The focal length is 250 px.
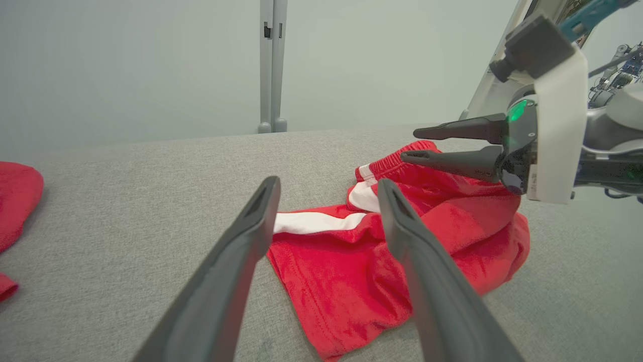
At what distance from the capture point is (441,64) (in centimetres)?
89.4

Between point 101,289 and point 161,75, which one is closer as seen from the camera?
point 101,289

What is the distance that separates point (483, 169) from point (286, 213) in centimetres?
16.9

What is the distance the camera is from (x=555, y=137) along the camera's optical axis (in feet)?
0.46

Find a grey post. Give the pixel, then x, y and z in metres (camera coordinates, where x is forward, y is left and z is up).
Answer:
(272, 65), at (0.632, 0.126, 0.280)

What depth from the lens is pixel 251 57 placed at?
0.59 meters

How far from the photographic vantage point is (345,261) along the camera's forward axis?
0.21 m

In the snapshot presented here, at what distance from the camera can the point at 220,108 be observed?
0.62m

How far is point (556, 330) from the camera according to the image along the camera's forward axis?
8.09 inches

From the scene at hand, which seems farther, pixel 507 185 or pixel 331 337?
pixel 507 185

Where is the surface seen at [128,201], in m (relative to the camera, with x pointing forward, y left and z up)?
(0.234, 0.189, -0.028)

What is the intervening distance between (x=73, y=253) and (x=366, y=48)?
77.3cm

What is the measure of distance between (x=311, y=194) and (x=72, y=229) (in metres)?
0.22

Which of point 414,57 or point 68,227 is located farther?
point 414,57

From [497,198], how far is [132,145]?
424mm

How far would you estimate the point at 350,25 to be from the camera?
0.67 metres

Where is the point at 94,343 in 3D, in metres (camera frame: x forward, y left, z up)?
(0.141, 0.141, -0.107)

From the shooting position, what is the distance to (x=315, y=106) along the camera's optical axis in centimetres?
76.3
